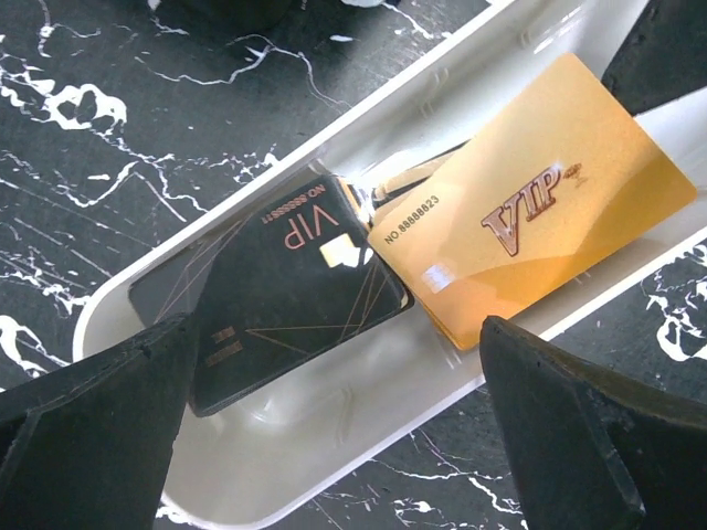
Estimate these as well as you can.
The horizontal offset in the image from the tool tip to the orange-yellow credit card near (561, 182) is 3 inches right.
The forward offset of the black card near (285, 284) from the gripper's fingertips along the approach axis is 1 inch.
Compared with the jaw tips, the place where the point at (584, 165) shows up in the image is higher.
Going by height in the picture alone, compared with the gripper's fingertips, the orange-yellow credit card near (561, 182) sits higher.
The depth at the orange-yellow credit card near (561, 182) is 6 inches.
